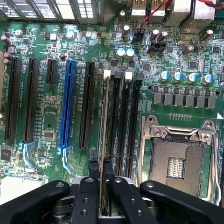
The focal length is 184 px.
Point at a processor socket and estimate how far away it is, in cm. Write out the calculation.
Location: (178, 159)
Edge pixels: (138, 156), (217, 162)
Size in the image = sqrt((217 - 138)^2 + (162 - 156)^2) = 79 px
True size: about 7.6 cm
Distance = focal length * true size / size in the image = 184 * 7.6 / 79 = 17.7 cm
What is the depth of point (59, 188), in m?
0.097
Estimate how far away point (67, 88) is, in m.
0.190
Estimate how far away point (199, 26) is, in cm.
17.0
